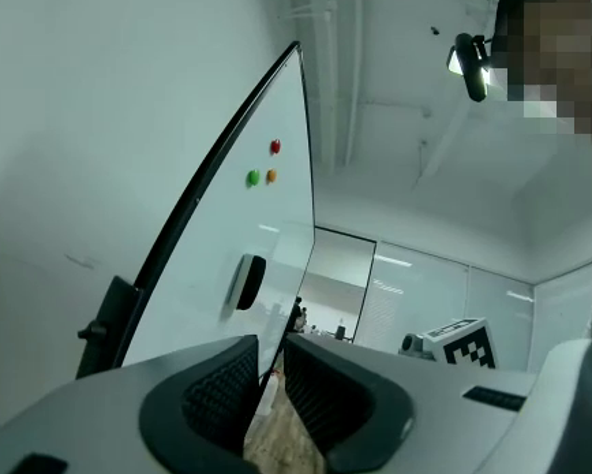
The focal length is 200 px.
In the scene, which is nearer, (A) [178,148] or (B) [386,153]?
(A) [178,148]

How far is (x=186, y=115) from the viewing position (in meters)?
0.71

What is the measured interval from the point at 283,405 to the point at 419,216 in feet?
8.98

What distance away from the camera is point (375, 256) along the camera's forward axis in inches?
94.85

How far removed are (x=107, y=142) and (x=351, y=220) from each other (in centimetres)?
250.8

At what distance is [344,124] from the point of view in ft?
7.79

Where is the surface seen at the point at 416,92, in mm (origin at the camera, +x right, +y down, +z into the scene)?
(1304, -1490, 1774)

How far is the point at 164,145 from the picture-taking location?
0.65m

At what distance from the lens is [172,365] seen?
6.5cm

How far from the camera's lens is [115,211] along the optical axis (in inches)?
20.32

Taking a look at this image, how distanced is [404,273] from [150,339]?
2.56 m

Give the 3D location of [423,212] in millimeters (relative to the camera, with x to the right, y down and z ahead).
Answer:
(1691, -321, 2547)

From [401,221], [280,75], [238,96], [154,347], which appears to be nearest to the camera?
[154,347]

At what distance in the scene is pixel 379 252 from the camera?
2424 millimetres

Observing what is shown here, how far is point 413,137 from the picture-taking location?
2.28m

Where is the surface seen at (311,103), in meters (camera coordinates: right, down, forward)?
(0.224, -1.593, 2.217)

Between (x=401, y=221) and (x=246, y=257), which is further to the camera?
(x=401, y=221)

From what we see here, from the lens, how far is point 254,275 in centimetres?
40.8

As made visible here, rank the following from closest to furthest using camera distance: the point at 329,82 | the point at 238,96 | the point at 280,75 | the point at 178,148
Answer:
the point at 280,75 → the point at 178,148 → the point at 238,96 → the point at 329,82

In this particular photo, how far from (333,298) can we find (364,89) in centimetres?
246.1

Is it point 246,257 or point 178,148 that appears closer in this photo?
point 246,257

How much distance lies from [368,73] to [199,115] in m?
1.91

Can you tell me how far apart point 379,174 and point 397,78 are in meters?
1.32
